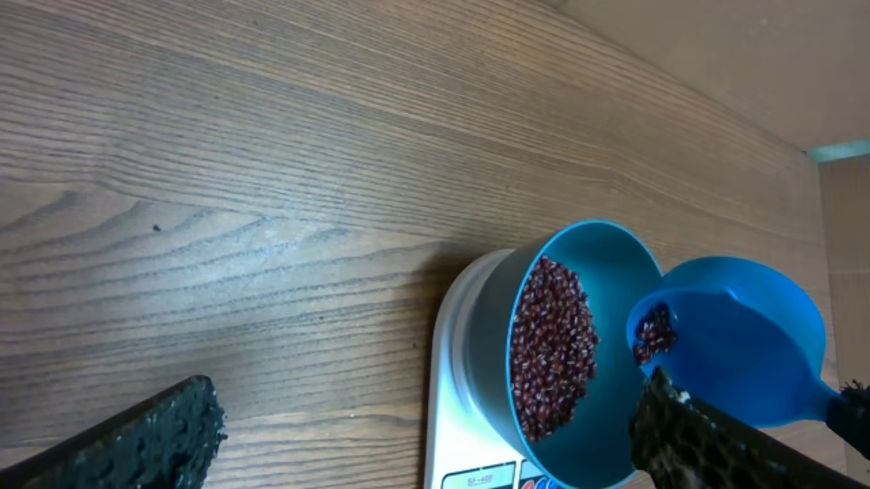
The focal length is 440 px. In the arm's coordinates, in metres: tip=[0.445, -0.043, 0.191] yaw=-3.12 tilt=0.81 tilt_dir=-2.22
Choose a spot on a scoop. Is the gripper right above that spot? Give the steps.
Scoop: pixel (746, 333)
Spot straight below the gripper: (248, 342)
Offset right in the picture ≈ 0.190 m
Offset up in the picture ≈ 0.010 m
Picture right, in the arm's axes = (cos(yaw), sin(yaw)) = (cos(-3.12), sin(-3.12)) = (-1.000, -0.022)
Picture up, in the arm's axes = (-sin(yaw), cos(yaw)) = (0.022, -1.000)
Move = offset right * picture right + offset up * picture up = 0.190 * (-1.000, -0.022) + 0.010 * (0.022, -1.000) = (-0.190, -0.014) m
New position = tip + move = (0.445, -0.043) + (-0.190, -0.014) = (0.255, -0.057) m
Length of the move = sqrt((-0.190)^2 + (-0.014)^2) = 0.191 m
Lined up (within 0.02 m)? 0.191 >= 0.02, so no
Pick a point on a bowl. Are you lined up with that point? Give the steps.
Bowl: pixel (598, 258)
Spot straight below the gripper: (248, 342)
Offset right in the picture ≈ 0.228 m
Offset up in the picture ≈ 0.059 m
Picture right, in the arm's axes = (cos(yaw), sin(yaw)) = (cos(-3.12), sin(-3.12)) = (-1.000, -0.022)
Picture up, in the arm's axes = (-sin(yaw), cos(yaw)) = (0.022, -1.000)
Move = offset right * picture right + offset up * picture up = 0.228 * (-1.000, -0.022) + 0.059 * (0.022, -1.000) = (-0.227, -0.064) m
New position = tip + move = (0.445, -0.043) + (-0.227, -0.064) = (0.218, -0.107) m
Length of the move = sqrt((-0.227)^2 + (-0.064)^2) = 0.236 m
Lined up (within 0.02 m)? 0.236 >= 0.02, so no
